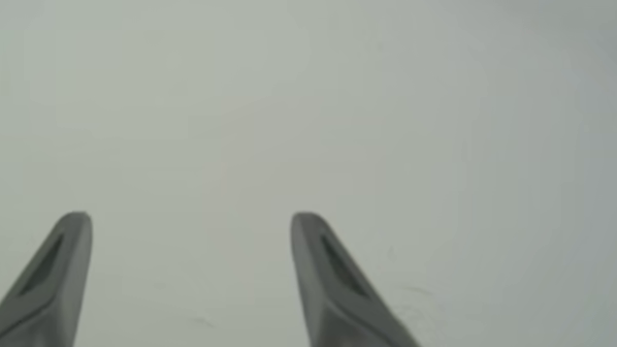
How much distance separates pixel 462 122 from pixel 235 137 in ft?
0.729

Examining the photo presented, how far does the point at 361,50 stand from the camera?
508 millimetres

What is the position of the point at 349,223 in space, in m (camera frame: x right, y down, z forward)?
(0.038, 0.050, 0.533)

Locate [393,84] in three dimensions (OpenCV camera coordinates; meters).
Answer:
(0.077, -0.086, 0.521)

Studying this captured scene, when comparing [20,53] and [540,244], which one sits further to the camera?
[540,244]

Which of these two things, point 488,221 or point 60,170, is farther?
point 488,221

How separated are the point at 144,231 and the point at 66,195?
0.286 feet

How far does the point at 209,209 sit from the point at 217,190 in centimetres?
2.1

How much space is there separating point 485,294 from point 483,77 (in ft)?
0.735

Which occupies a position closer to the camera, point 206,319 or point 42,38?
point 42,38

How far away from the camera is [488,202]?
0.562m

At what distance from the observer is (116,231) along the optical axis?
0.481m

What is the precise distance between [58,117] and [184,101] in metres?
0.124

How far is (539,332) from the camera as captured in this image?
1.974 feet

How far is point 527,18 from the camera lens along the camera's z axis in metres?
0.538

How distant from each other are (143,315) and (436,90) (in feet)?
1.216

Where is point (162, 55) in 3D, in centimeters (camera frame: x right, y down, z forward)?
(-13.8, -11.4, 46.6)

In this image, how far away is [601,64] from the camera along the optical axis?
22.10 inches

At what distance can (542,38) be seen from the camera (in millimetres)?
545

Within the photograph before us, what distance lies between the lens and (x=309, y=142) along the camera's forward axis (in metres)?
0.511

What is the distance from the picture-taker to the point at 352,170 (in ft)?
1.726
